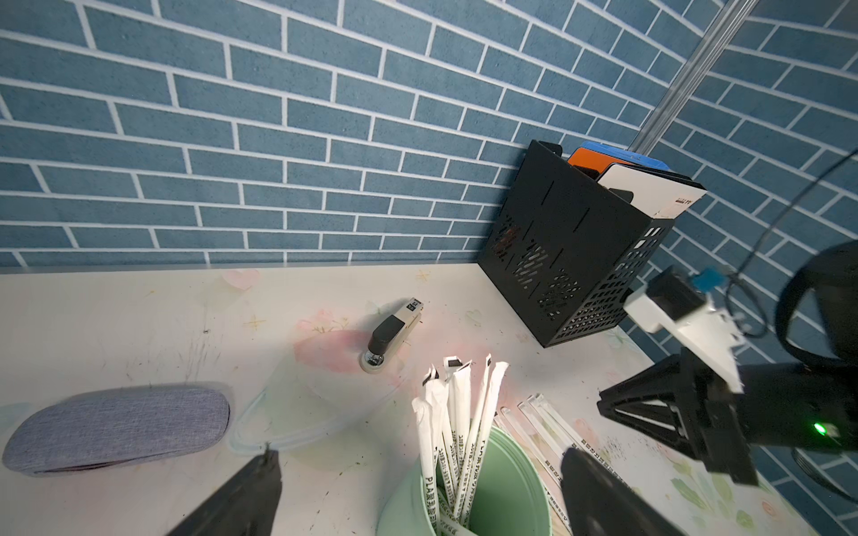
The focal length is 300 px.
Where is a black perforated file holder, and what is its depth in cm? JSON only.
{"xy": [570, 246], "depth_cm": 50.5}
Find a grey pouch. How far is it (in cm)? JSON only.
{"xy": [120, 427], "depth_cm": 29.0}
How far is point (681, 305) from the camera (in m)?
0.215
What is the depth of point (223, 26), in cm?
33.4
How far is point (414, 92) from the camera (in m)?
0.450
